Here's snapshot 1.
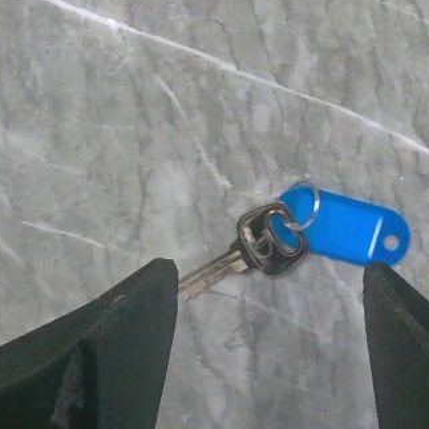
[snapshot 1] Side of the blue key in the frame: right.
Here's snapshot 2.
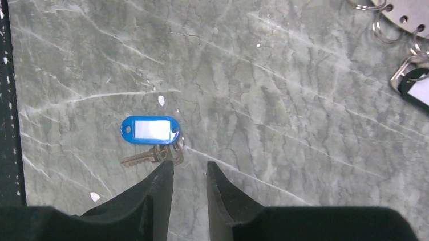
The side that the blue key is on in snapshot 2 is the left.
